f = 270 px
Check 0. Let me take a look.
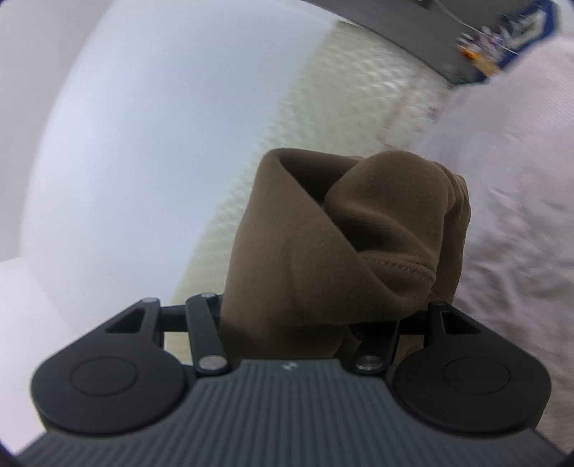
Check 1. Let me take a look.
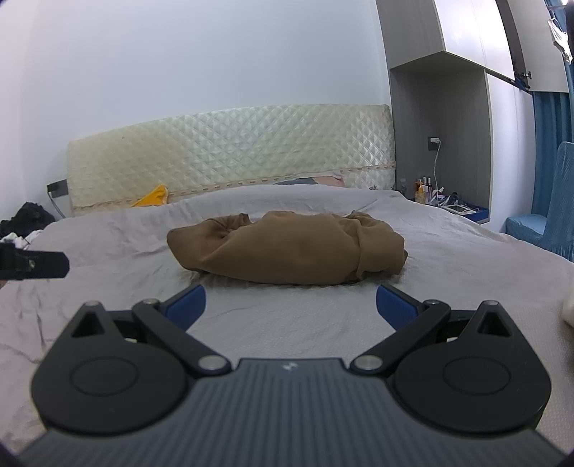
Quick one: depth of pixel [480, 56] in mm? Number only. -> 978
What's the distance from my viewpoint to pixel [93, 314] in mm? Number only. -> 66
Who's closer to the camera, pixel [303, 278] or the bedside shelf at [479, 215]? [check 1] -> pixel [303, 278]
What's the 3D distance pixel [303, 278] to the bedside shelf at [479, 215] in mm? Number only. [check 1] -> 1190
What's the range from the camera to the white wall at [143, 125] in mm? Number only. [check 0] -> 1071
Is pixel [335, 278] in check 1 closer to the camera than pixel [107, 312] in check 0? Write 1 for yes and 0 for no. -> 1
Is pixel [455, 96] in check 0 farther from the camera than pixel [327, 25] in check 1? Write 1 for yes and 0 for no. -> 0
